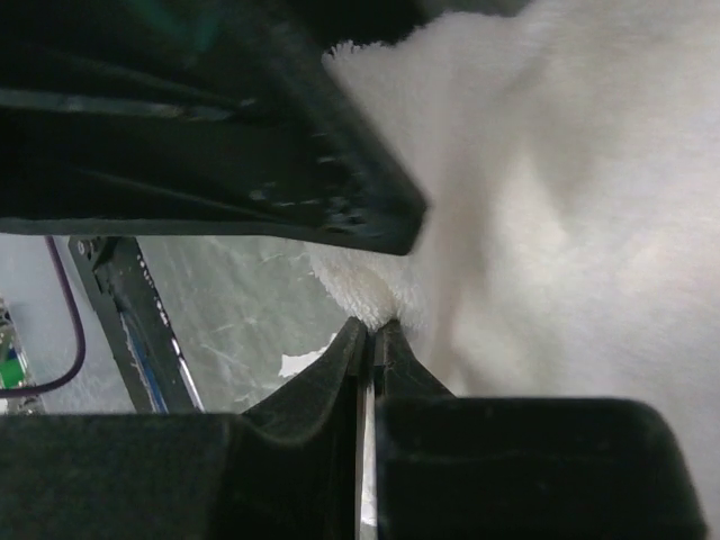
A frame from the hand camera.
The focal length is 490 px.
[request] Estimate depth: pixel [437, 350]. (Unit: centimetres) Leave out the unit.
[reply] 16.1
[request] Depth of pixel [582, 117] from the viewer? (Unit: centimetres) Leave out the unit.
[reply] 12.0
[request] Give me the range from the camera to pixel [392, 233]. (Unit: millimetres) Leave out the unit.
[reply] 95
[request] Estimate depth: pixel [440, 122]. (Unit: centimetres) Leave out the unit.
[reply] 14.1
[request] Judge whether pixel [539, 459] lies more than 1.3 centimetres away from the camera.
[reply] Yes.
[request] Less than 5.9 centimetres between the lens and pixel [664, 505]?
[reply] Yes.
